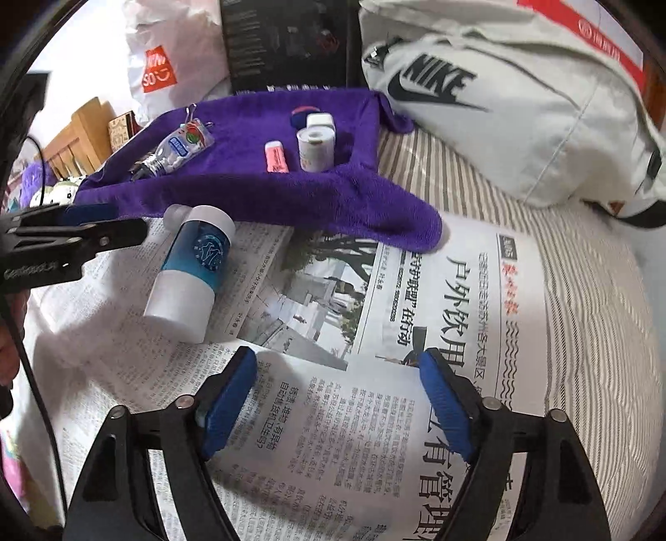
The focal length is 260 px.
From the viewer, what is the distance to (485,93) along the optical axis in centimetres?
15.0

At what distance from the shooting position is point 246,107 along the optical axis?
10.55 inches

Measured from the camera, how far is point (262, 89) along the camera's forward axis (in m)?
0.328

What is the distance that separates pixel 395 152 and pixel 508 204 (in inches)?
4.79

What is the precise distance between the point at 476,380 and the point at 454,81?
25.4 cm

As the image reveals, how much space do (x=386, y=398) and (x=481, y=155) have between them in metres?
0.227

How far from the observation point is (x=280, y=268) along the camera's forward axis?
15.1cm

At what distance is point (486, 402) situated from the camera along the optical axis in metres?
0.068

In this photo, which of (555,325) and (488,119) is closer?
(555,325)

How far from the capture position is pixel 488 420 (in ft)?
0.201

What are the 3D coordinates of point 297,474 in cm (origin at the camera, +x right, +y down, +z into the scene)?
(-1.7, 8.1, 8.5)

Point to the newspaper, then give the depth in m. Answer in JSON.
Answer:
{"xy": [416, 333], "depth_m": 0.126}

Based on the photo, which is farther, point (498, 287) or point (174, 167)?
point (174, 167)

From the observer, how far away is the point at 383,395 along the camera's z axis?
110 millimetres

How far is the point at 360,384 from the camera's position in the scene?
0.371ft

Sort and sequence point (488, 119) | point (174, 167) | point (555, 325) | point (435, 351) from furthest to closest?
point (174, 167), point (488, 119), point (555, 325), point (435, 351)

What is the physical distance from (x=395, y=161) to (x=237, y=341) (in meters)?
0.203

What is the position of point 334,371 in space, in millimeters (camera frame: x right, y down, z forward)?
(-2, 42, 117)
